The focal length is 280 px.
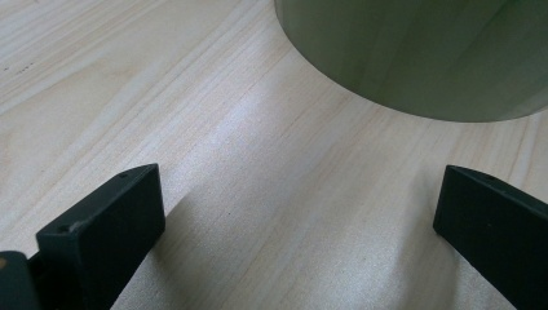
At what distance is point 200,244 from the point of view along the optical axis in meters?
0.096

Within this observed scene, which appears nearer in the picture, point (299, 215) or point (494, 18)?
point (494, 18)

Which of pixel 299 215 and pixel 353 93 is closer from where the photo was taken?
pixel 299 215

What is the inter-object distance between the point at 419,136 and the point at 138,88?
0.123 meters

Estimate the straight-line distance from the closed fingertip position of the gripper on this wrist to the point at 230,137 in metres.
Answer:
0.031

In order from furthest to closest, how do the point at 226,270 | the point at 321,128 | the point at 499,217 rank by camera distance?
the point at 321,128 > the point at 226,270 > the point at 499,217

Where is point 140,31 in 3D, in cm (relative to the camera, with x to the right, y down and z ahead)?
(-6.8, -6.3, 14.1)

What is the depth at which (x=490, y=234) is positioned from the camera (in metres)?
0.069

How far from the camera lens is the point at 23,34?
140mm

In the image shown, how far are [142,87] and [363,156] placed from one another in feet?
0.330

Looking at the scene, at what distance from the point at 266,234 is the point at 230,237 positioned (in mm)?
13

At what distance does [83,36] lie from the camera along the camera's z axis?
0.457ft

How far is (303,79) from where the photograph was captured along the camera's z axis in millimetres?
128

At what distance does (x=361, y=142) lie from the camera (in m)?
0.114

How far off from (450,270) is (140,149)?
12.1cm

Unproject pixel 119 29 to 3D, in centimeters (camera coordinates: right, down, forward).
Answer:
(-7.9, -6.4, 14.2)

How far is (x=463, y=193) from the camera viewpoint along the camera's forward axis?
0.252ft

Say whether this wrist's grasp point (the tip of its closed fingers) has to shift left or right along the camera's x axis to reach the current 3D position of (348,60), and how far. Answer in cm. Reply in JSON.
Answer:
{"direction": "right", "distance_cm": 2.0}

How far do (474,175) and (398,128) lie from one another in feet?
0.146

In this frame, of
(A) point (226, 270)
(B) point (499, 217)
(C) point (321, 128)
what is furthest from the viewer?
(C) point (321, 128)

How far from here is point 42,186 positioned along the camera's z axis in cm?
10.4

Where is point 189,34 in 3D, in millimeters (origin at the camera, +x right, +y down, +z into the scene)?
(-43, -61, 141)

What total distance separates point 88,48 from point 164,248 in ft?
0.353

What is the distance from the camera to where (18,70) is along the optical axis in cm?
12.9

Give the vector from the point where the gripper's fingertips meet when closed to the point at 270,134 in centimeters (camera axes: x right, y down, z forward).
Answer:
(-1.1, -1.6, 0.2)

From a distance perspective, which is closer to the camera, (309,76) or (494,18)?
(494,18)

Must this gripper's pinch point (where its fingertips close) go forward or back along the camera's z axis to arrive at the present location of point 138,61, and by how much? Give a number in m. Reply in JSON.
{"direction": "forward", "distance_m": 0.019}
